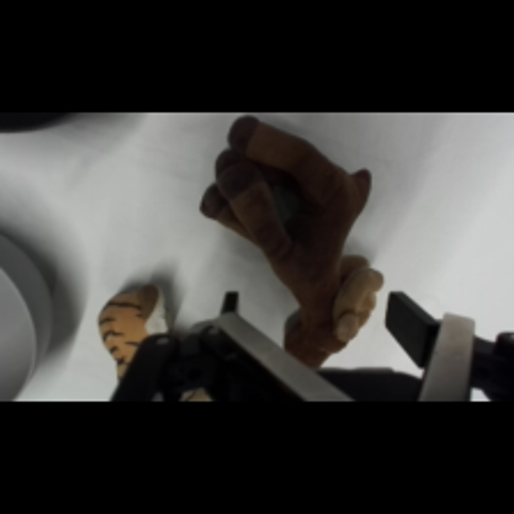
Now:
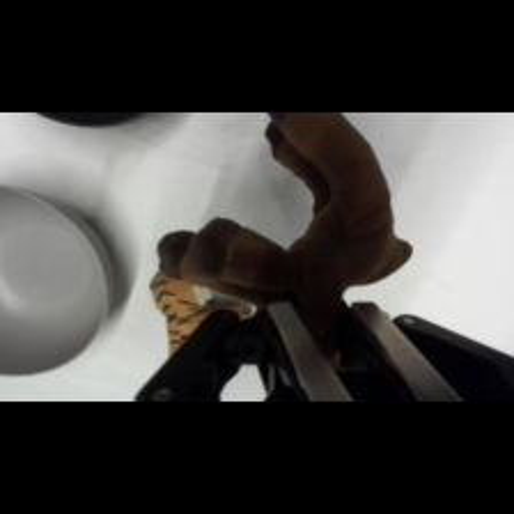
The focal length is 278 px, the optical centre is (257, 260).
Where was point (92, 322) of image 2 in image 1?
[30, 363]
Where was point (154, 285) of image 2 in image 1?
[101, 321]
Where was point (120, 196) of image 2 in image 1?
[61, 212]
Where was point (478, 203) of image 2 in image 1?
[488, 217]
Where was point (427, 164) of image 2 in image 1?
[430, 172]
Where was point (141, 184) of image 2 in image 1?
[86, 198]
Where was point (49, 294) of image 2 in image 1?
out of view
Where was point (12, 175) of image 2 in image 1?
out of view
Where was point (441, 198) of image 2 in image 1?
[446, 212]
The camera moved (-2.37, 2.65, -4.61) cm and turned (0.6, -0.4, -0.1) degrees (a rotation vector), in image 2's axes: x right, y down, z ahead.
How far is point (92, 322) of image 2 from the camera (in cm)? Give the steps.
Match in image 1: (30, 363)
Lens distortion: small
Corrected for the turn = (30, 363) rotated by (-0.6, 0.4, 0.1) degrees = (32, 365)
Shift in x = 32 − 92 = -60 px
Pixels from centre = 32 − 257 = -225 px
Depth = (focal length × move right − pixels from centre × move ahead) ÷ shift = (278 × (-2.37) − (-225) × (-4.61)) ÷ (-60) = (-658.86 − 1037.25) ÷ (-60) = -1696.11 ÷ (-60) = 28.3 cm
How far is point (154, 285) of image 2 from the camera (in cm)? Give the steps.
Match in image 1: (101, 321)
Lens distortion: small
Corrected for the turn = (101, 321) rotated by (-0.6, 0.4, 0.1) degrees = (103, 324)
Shift in x = 103 − 154 = -51 px
Pixels from centre = 103 − 257 = -154 px
Depth = (focal length × move right − pixels from centre × move ahead) ÷ shift = (278 × (-2.37) − (-154) × (-4.61)) ÷ (-51) = (-658.86 − 709.94) ÷ (-51) = -1368.8 ÷ (-51) = 26.8 cm
